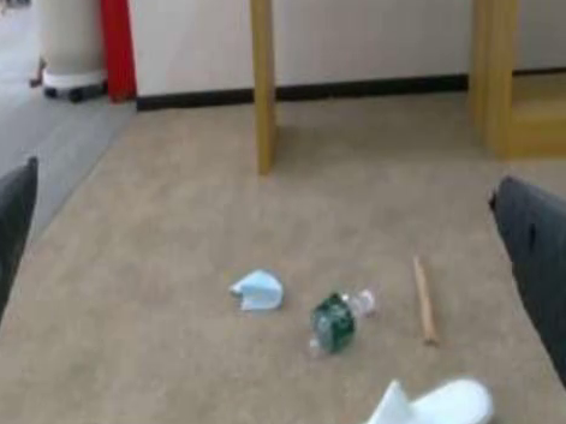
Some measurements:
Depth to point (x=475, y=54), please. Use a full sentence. Measured from the camera, point (x=475, y=54) is 1.904 meters away.
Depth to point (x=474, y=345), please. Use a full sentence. Measured from the camera, point (x=474, y=345) is 1.013 meters away.
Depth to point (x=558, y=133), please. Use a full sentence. Measured from the camera, point (x=558, y=133) is 1.592 meters away.
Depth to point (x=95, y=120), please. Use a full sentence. Measured from the camera, point (x=95, y=120) is 2.230 meters away.
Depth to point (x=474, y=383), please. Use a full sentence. Measured from the camera, point (x=474, y=383) is 0.898 meters away.
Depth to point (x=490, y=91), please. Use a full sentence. Measured from the camera, point (x=490, y=91) is 1.710 meters away.
